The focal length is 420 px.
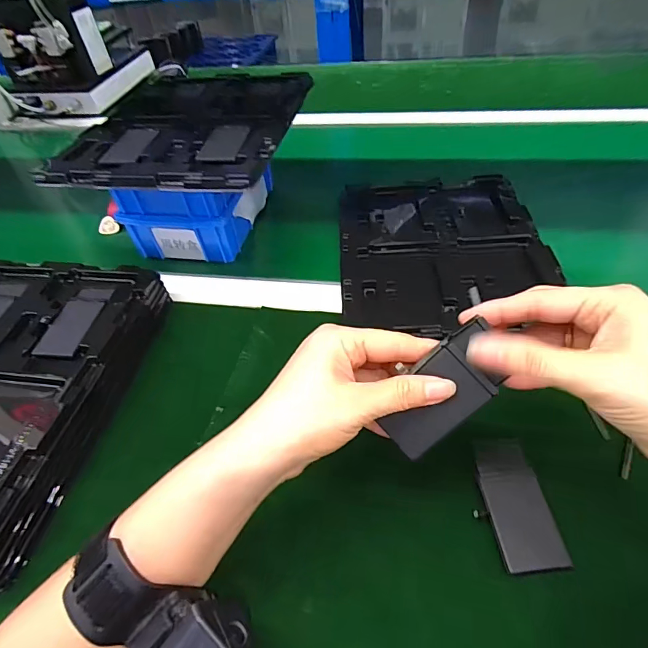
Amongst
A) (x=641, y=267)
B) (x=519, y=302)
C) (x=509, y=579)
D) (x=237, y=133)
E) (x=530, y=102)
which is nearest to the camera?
(x=519, y=302)

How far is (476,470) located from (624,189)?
627mm

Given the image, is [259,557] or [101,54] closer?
[259,557]

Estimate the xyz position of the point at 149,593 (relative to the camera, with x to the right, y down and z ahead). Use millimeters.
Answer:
(-84, 130, 202)

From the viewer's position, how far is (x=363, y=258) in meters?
0.47

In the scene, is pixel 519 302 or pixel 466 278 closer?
pixel 519 302

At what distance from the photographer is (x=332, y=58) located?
6.938ft

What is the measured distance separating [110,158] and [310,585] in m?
0.41

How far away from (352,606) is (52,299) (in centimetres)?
37.1

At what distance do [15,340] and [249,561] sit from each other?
11.11 inches

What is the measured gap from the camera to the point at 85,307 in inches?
15.40

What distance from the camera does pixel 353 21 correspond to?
236.6 centimetres

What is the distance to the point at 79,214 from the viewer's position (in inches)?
38.63

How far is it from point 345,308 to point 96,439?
249 millimetres

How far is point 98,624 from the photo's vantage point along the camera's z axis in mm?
195

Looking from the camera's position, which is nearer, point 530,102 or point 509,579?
point 509,579

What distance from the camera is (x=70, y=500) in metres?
0.32

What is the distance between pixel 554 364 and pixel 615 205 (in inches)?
25.76

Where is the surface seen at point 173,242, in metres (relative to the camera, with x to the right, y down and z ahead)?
(-0.175, -0.094, 0.485)

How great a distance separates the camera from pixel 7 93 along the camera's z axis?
0.81m

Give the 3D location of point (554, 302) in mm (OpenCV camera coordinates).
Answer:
(123, -11, 223)

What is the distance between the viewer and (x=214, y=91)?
503mm

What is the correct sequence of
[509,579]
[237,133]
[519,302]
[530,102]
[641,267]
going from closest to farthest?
[519,302] < [509,579] < [237,133] < [641,267] < [530,102]
